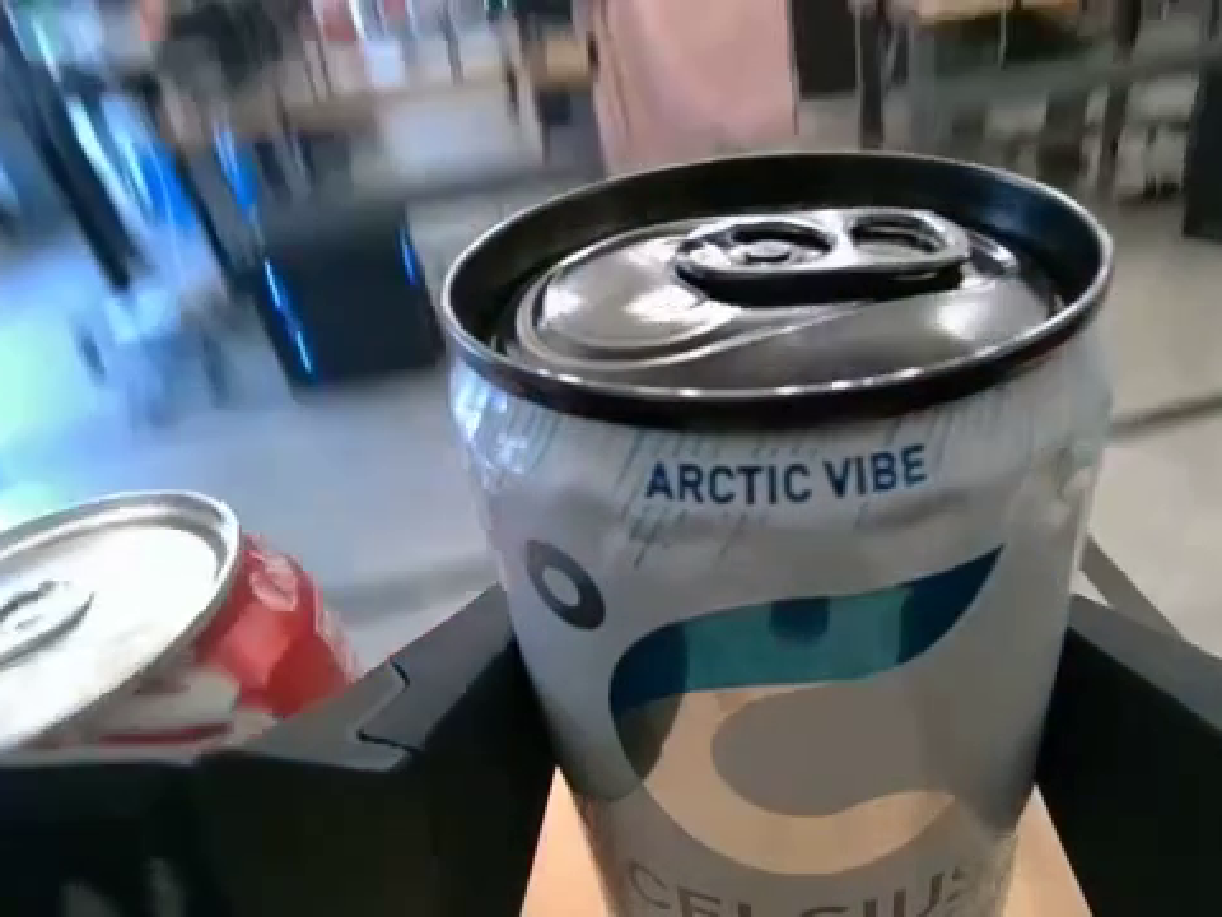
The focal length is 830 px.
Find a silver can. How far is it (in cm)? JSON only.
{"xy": [772, 510], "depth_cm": 5.9}
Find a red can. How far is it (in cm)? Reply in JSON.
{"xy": [103, 648], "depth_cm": 10.7}
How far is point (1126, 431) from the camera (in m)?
2.053
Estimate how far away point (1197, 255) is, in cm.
282.0
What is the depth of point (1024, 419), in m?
0.061
